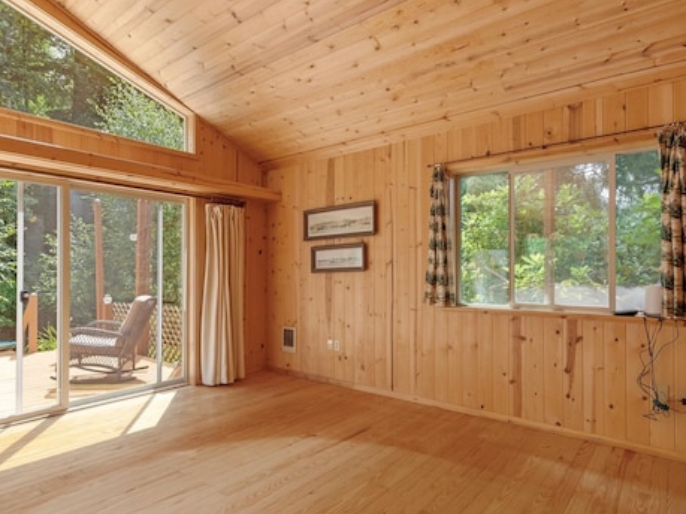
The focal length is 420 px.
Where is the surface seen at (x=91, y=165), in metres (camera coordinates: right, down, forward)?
(-1.94, -0.71, 3.20)

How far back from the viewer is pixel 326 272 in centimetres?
454

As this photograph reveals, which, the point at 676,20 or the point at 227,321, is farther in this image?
the point at 227,321

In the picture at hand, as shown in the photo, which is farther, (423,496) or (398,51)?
(398,51)

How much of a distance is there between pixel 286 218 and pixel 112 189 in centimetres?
182

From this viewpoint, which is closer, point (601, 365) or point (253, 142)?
point (601, 365)

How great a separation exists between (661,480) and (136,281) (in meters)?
4.23

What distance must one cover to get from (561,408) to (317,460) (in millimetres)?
1830

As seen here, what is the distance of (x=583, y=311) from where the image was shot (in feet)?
10.2

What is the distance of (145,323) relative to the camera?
160 inches

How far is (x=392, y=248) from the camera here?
404 centimetres

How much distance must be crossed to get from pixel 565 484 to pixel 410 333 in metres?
1.74

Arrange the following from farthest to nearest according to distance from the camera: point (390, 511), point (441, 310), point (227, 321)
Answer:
point (227, 321), point (441, 310), point (390, 511)

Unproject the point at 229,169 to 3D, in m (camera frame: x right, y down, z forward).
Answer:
(-1.28, -0.98, 4.72)

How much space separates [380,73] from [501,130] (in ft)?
3.47

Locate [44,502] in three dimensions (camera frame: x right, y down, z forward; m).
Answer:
(-1.53, 1.25, 2.07)

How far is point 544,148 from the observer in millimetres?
3198

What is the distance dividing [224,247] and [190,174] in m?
0.91

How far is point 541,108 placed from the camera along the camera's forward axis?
323 cm

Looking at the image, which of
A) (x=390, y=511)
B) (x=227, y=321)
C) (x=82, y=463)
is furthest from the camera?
(x=227, y=321)

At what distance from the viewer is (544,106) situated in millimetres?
3212

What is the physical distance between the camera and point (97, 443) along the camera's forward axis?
9.33 ft

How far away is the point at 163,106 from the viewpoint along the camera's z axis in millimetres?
4255
